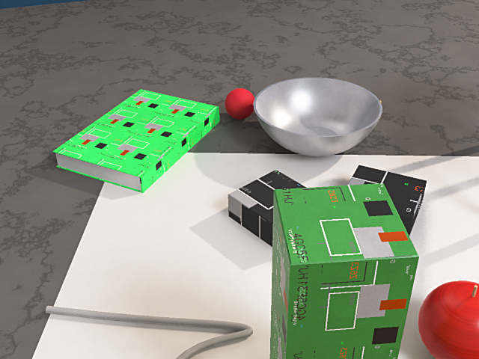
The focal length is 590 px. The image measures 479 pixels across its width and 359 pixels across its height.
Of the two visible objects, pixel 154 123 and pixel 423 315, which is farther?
pixel 154 123

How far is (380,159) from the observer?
29.20 inches

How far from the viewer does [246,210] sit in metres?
0.62

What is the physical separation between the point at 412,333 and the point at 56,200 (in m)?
0.41

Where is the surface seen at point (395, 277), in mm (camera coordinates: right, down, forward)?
(85, 53, 322)

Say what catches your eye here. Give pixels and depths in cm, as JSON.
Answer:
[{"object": "bowl", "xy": [317, 114], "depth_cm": 81.5}]

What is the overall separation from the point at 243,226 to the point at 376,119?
0.22 meters

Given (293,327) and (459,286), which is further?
(459,286)

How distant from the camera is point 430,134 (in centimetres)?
79.0

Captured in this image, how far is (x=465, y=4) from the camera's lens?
3.998 feet

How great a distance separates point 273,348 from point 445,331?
13.6 centimetres

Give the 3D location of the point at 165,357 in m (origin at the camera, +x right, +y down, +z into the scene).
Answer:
(-0.062, 0.149, 0.496)

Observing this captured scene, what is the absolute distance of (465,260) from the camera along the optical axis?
588 millimetres

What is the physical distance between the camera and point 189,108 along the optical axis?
0.81 metres

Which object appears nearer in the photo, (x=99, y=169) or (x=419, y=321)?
(x=419, y=321)

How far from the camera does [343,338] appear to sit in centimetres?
34.7

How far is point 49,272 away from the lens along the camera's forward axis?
1.912 ft

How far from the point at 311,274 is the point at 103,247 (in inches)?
13.64
